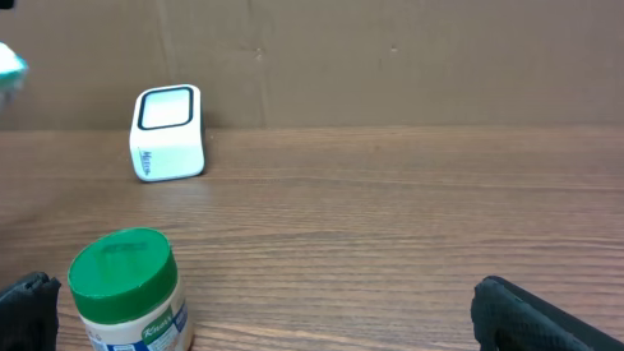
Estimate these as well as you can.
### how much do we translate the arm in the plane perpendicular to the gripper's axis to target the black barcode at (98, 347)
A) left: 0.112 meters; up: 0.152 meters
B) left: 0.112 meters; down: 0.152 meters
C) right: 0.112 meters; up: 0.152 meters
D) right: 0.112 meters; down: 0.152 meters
B

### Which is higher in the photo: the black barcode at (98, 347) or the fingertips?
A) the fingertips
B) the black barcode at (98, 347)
A

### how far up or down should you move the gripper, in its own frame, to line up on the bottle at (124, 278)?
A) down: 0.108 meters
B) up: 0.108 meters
A

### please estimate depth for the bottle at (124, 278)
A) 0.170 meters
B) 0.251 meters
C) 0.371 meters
B

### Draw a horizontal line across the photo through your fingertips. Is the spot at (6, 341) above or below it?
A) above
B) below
B

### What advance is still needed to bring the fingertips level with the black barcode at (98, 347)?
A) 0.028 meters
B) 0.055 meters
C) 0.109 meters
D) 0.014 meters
C

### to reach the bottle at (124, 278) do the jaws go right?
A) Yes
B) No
B

